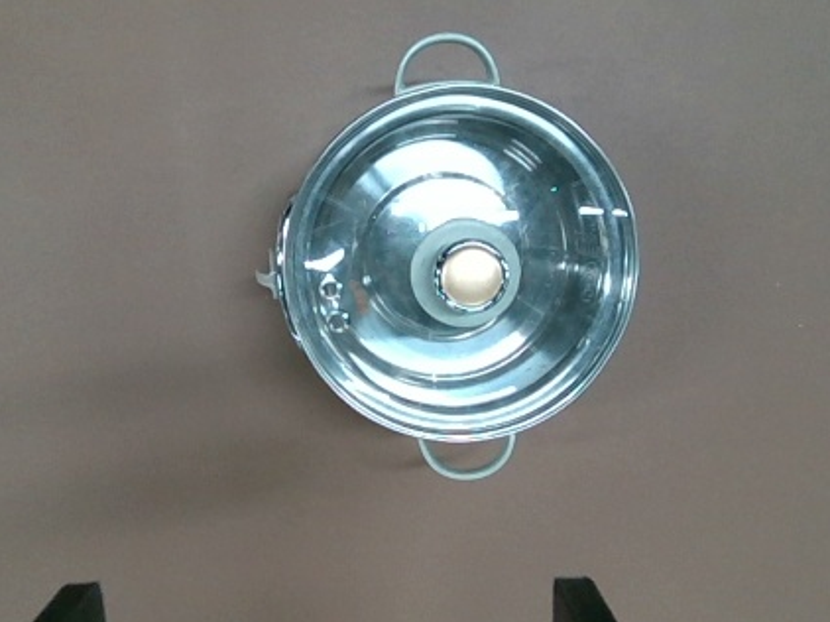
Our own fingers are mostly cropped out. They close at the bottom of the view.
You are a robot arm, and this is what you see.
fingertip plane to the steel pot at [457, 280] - 31 cm
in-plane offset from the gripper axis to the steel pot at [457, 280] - right: 6 cm, up: 5 cm
